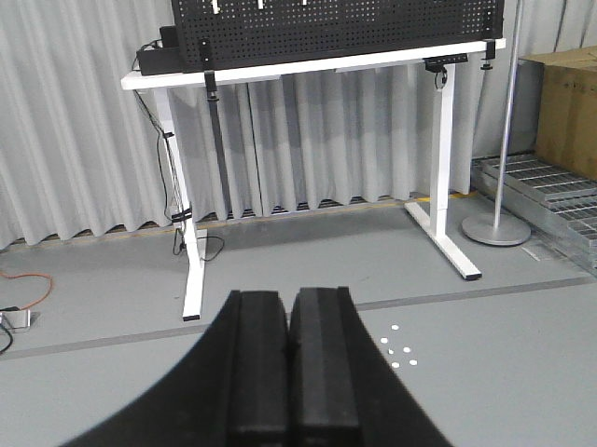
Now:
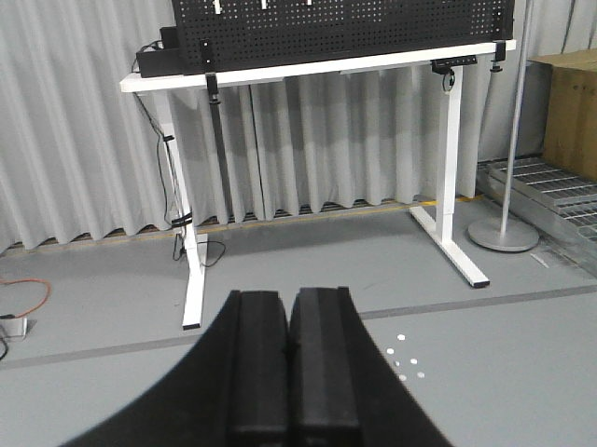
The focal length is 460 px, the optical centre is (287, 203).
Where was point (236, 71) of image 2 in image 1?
[234, 69]
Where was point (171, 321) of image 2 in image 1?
[171, 313]
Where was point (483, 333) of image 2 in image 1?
[474, 324]
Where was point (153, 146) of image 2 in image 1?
[153, 143]
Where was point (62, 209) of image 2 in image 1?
[63, 206]
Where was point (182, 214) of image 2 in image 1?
[182, 209]
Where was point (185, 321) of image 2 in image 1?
[185, 313]
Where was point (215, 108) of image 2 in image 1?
[213, 105]
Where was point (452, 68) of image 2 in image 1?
[445, 66]
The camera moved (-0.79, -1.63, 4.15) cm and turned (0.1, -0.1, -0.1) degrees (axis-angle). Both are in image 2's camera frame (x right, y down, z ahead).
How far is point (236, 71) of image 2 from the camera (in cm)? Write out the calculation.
In image 1: (234, 69)
Lens distortion: small
With the camera's turn undone = (234, 69) rotated by (-0.1, 0.1, 0.1) degrees = (235, 70)
Shift in x = 235 − 236 = -1 px, too small to triangulate
Depth ≈ 133.5 cm
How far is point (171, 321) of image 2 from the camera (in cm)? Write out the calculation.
In image 1: (171, 313)
Lens distortion: small
With the camera's turn undone = (171, 313) rotated by (-0.1, 0.1, 0.1) degrees = (172, 314)
Shift in y = 314 − 321 = -7 px, too small to triangulate
Depth ≈ 161.8 cm
